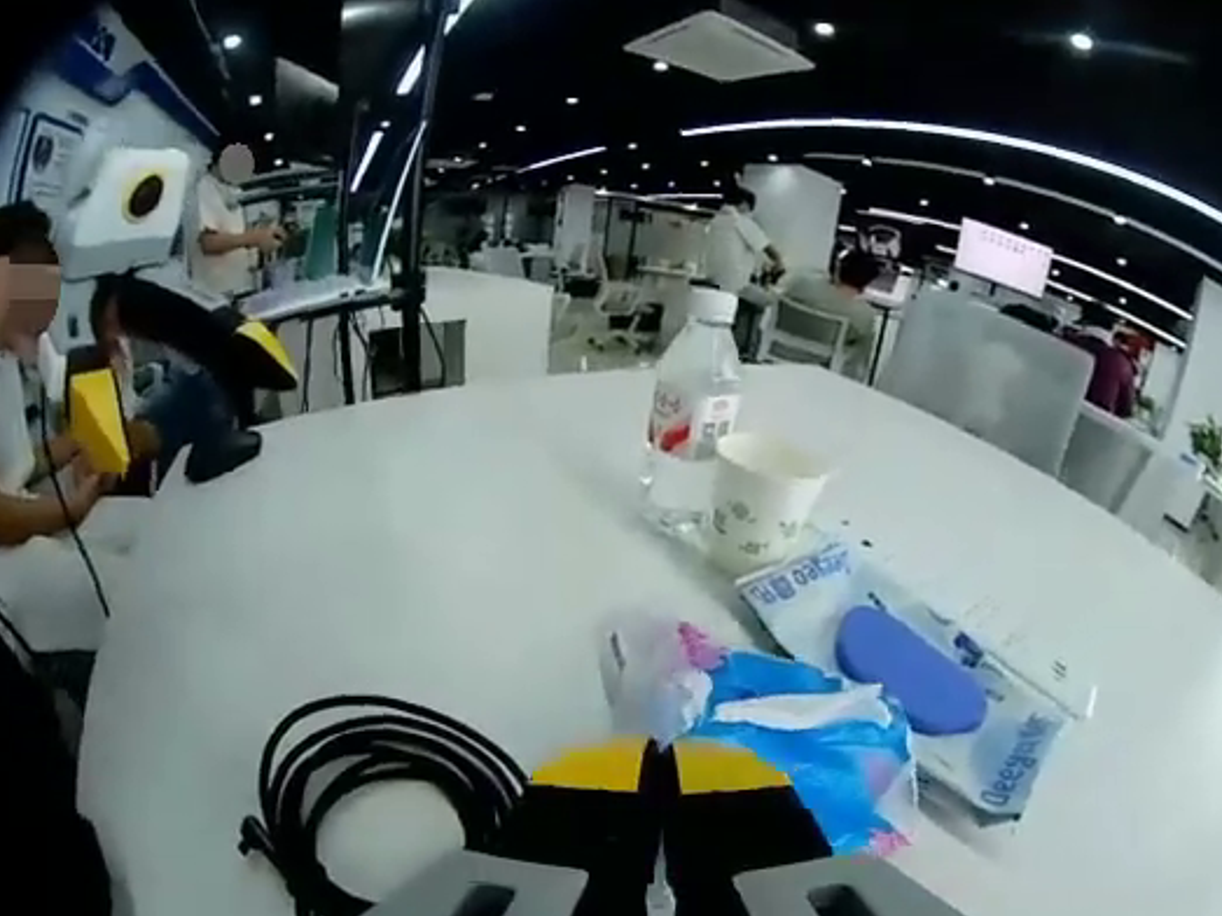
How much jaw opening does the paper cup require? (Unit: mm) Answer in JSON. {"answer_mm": 64}
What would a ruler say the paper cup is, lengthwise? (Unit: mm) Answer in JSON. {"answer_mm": 101}
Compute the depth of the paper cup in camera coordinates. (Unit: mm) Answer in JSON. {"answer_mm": 306}
